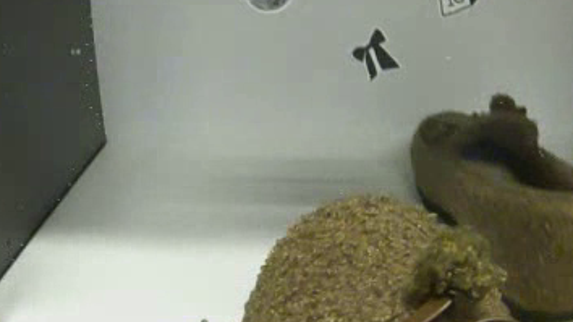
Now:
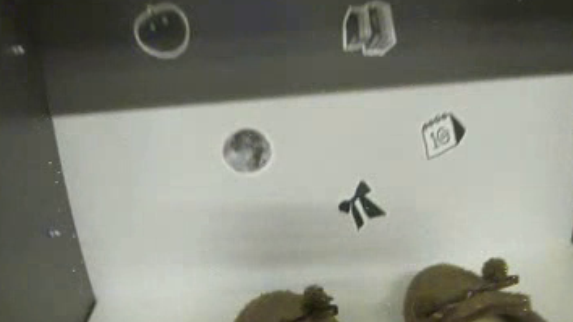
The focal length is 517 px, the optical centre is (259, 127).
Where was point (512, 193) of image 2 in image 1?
[524, 63]
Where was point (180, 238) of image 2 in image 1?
[197, 74]
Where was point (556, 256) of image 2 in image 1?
[568, 140]
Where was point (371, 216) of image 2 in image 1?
[384, 66]
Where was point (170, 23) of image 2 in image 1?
out of view
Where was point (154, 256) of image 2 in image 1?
[171, 92]
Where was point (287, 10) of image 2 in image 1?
out of view
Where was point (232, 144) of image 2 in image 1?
out of view
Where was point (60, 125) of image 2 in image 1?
out of view
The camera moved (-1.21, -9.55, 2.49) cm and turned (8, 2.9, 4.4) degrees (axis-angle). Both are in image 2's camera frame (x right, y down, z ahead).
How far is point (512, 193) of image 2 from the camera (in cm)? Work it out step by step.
Match in image 1: (524, 63)
Lens distortion: too large to triangulate
Depth: about 46.1 cm
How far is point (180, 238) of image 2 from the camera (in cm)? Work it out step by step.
Match in image 1: (197, 74)
Lens distortion: too large to triangulate
Depth: about 44.2 cm
